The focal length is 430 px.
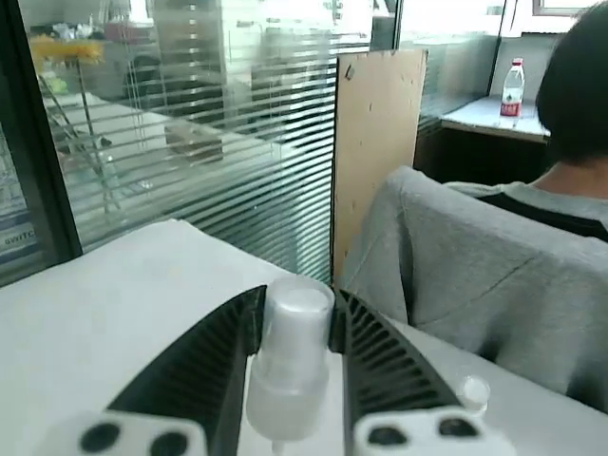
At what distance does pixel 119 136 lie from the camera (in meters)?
0.78

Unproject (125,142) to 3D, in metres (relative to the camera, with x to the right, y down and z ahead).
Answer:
(-0.344, -0.159, 0.794)

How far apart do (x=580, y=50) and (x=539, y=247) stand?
0.26 meters

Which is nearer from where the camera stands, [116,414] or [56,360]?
[116,414]

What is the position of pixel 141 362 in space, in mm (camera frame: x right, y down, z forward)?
(-187, 146, 470)

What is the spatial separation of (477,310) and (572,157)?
0.792 feet

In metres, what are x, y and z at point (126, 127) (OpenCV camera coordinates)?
(-0.339, -0.184, 0.787)

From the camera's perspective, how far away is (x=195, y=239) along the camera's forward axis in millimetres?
715

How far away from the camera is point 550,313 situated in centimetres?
42.2

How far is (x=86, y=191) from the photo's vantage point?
757 mm

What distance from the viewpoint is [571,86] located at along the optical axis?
0.51 meters

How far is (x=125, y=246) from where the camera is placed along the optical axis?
27.21 inches

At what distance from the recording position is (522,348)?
17.93 inches

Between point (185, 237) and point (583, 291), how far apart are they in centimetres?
57.0

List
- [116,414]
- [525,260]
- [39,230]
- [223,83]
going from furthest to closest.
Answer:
[223,83]
[39,230]
[525,260]
[116,414]

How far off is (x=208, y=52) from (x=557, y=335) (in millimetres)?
784

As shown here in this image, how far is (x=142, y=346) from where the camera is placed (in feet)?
1.62

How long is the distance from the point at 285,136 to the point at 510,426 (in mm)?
870

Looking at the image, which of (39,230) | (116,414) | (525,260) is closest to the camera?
(116,414)

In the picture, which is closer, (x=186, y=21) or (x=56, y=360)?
(x=56, y=360)

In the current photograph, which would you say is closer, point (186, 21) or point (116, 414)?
point (116, 414)

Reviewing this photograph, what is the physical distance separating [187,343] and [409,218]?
1.421 feet

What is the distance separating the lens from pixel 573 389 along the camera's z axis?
0.44 m
